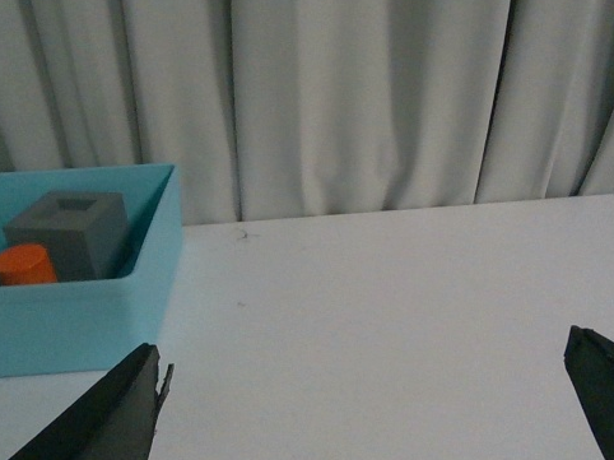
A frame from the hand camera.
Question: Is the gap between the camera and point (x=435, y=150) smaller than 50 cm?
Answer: No.

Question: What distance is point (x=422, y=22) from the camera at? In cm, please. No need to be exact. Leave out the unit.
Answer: 57

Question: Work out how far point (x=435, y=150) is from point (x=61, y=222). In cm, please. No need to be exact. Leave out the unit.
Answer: 46

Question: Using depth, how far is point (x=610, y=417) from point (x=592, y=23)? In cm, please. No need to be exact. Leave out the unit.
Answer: 64

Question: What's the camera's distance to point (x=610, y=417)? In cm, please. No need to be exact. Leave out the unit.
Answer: 9

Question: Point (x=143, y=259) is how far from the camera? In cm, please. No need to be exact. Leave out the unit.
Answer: 43

